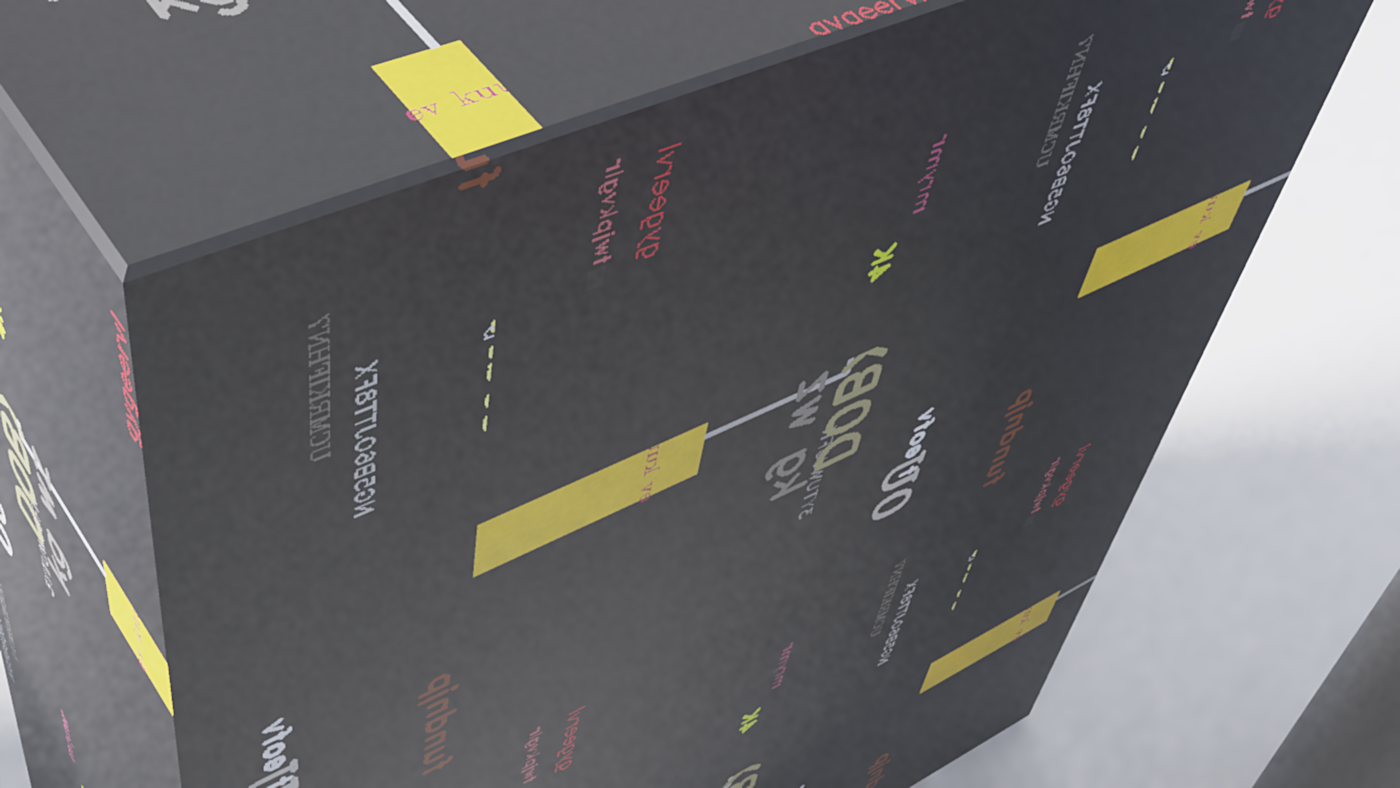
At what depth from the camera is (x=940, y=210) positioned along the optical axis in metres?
0.201

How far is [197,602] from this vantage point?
0.549ft

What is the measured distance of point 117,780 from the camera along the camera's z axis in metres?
0.217

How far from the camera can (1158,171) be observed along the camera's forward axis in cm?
22.7

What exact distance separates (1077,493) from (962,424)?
50 millimetres

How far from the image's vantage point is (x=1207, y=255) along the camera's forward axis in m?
0.253

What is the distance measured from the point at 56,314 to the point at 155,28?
0.026 m

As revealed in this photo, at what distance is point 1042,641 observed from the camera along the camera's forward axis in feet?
1.056

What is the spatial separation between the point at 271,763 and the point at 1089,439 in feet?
0.435

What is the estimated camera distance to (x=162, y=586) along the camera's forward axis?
0.163 meters

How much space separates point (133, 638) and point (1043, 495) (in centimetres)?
14.4

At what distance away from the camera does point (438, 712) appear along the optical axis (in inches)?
8.20

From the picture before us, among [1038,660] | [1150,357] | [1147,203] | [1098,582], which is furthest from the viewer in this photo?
[1098,582]

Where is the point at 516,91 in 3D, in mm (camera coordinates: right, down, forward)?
(-16, -26, 156)

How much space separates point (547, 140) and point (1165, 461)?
0.891ft

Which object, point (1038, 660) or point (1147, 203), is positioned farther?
point (1038, 660)

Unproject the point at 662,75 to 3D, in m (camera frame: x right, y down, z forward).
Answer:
(-0.003, -0.028, 0.161)

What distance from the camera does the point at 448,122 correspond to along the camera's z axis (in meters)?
0.152

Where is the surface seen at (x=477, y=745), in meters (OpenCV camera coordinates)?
(-0.026, 0.042, 0.219)

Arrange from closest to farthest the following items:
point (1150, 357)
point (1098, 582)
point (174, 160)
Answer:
point (174, 160) → point (1150, 357) → point (1098, 582)

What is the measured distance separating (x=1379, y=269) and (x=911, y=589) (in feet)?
0.777

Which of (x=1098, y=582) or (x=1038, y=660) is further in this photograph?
(x=1098, y=582)
